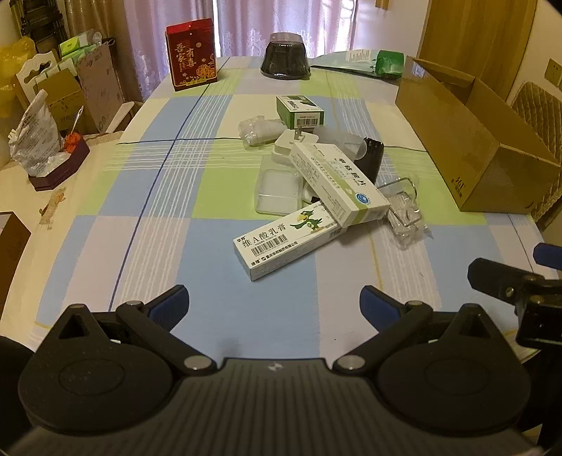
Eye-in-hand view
If we cropped this photo down to only its right half, would the red gift box at pixel (x=190, y=41) still be in it?

no

Would a gripper nudging the red gift box at pixel (x=190, y=41) straight to the image's vertical midline push it right or left?

right

